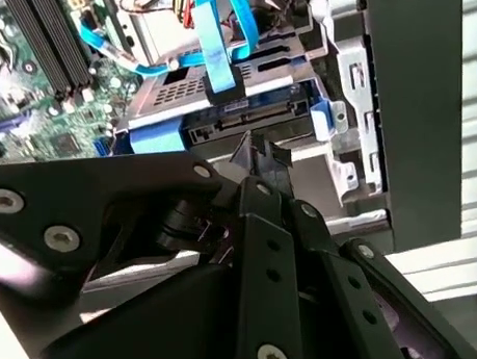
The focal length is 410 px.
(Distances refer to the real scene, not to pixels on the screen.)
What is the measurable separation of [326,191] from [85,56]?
216mm

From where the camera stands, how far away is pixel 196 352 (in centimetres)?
6.8

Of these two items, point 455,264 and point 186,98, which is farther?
point 455,264

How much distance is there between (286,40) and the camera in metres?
0.271

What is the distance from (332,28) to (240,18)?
0.222 feet

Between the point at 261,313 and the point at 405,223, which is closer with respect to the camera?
the point at 261,313

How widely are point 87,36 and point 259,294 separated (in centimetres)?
25.3

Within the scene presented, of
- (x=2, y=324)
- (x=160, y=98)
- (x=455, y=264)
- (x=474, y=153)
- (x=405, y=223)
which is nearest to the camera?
(x=2, y=324)

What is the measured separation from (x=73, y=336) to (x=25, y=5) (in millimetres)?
314

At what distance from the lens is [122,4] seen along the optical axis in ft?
1.001

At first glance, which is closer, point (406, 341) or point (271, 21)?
point (406, 341)

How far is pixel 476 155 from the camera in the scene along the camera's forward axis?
1.309 ft

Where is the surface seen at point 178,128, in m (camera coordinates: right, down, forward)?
(-0.031, -0.026, 0.210)

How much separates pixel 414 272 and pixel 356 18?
0.383 metres

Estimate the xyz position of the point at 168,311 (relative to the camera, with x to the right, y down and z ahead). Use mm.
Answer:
(-12, 24, 73)

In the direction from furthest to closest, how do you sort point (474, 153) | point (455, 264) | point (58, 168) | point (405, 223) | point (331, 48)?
point (455, 264)
point (474, 153)
point (405, 223)
point (331, 48)
point (58, 168)

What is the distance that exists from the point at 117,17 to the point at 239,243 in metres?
0.284

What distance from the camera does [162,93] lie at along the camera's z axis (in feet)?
0.807

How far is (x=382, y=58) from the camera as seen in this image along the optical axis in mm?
173

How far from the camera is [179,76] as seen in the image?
0.269 meters

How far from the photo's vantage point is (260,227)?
0.099 metres

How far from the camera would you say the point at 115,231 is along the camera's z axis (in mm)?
96

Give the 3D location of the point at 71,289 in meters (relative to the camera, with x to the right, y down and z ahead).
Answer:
(-0.028, 0.019, 0.069)
